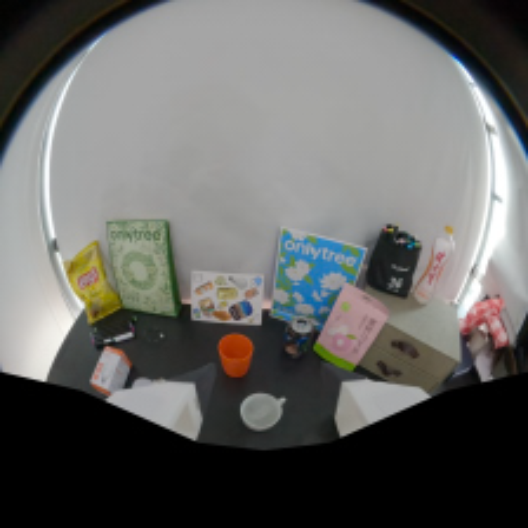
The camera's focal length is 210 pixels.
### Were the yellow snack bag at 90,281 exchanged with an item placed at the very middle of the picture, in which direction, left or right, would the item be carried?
left

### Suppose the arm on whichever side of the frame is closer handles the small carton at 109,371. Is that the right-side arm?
no

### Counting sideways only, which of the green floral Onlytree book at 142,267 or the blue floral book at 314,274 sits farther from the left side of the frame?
the blue floral book

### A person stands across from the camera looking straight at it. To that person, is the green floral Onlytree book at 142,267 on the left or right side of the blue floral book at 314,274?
right

